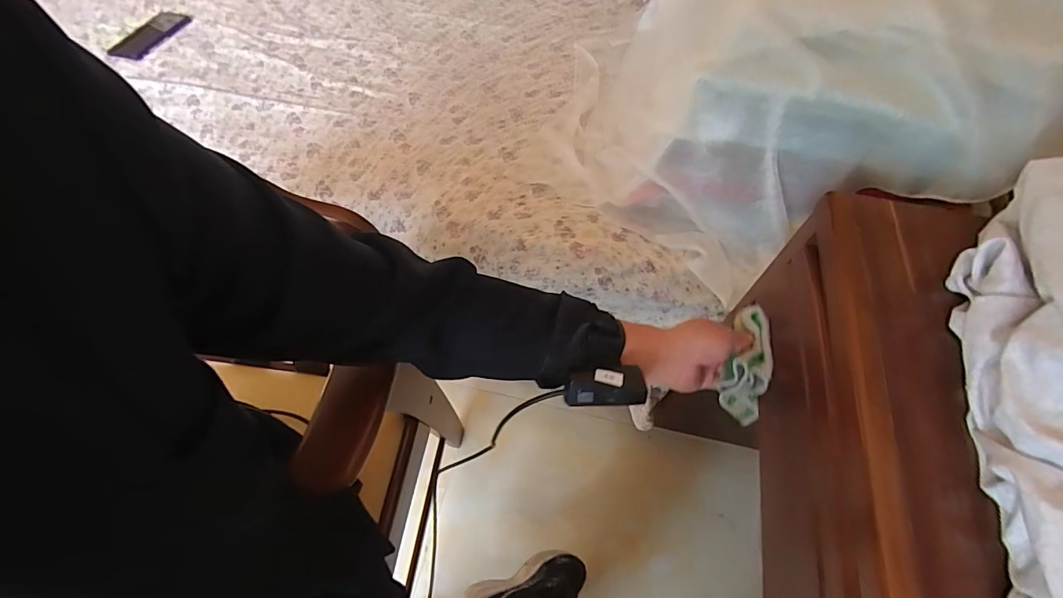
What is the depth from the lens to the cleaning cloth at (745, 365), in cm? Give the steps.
Opposite edges: (762, 309), (733, 419)
True span across the line of sight ≈ 12.8 cm
Span in the image = √((762 − 733)² + (419 − 309)²) = 114 px
Focal length ≈ 450 px
Distance from the camera = focal length × true span / span in the image = 450 × 12.8 / 114 = 50.5 cm
